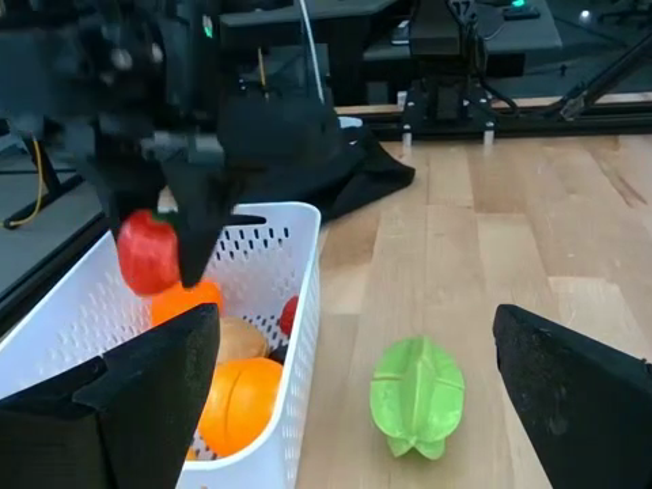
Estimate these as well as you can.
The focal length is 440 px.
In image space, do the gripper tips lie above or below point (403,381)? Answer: Above.
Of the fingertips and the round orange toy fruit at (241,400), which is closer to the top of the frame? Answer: The fingertips.
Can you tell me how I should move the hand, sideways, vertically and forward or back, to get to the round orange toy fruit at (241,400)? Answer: Left: 4.9 centimeters, down: 8.8 centimeters, forward: 8.0 centimeters.
